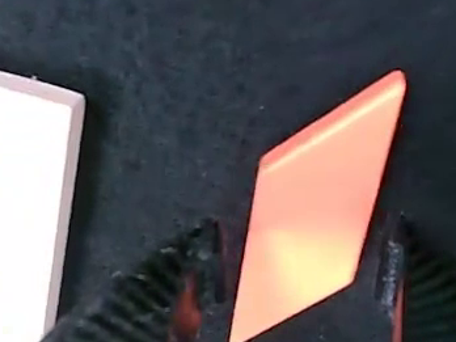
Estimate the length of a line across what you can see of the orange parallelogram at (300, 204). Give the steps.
Actual span: about 2.8 cm
Edge pixels: (253, 191), (370, 224)
Span in the image = sqrt((370 - 253)^2 + (224 - 191)^2) = 122 px
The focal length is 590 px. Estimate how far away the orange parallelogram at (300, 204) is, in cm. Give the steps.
Depth = focal length * actual span / span in the image = 590 * 2.8 / 122 = 13.5 cm
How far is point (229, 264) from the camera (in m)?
0.147
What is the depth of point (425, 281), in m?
0.106
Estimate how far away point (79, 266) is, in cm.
14.8
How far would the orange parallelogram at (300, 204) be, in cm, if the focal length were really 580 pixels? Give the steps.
Depth = focal length * actual span / span in the image = 580 * 2.8 / 122 = 13.3 cm
